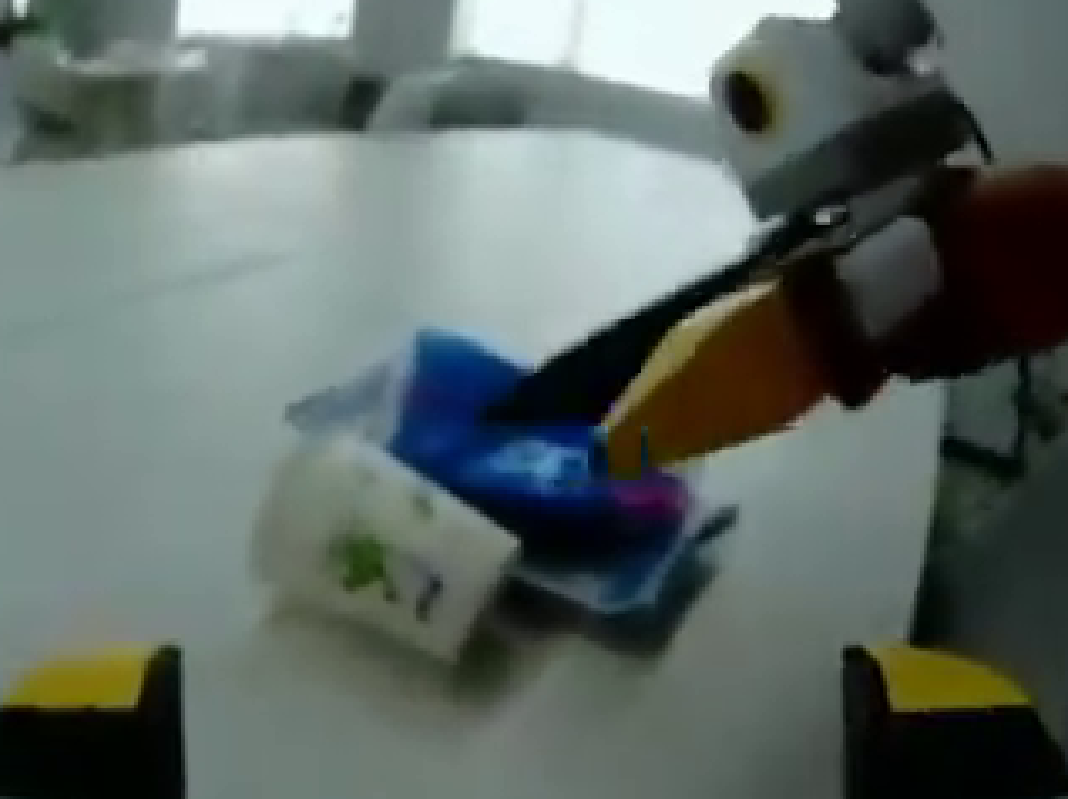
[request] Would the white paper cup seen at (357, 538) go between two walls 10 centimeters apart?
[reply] yes
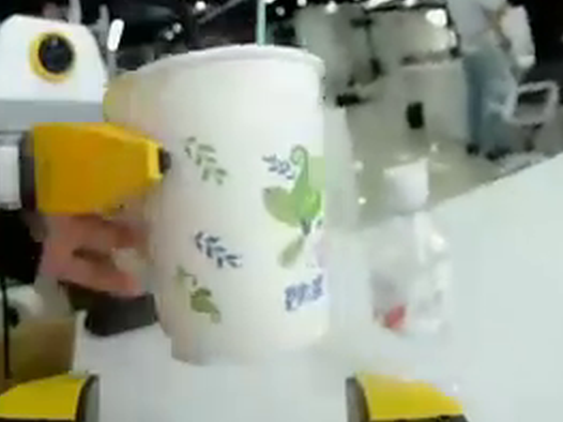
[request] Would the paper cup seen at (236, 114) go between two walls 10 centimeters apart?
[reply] yes
